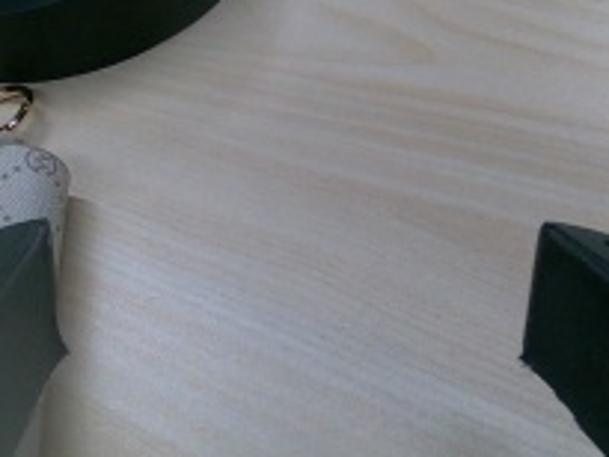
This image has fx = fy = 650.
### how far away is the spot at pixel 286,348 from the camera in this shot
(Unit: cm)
15.4 centimetres

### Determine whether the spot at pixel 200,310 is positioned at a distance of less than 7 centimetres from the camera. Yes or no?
No

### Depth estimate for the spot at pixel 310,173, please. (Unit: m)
0.179 metres

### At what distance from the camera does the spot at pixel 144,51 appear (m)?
0.211 metres

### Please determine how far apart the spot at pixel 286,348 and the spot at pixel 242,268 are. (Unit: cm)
2.5 centimetres

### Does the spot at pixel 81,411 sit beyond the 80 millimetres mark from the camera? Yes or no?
Yes

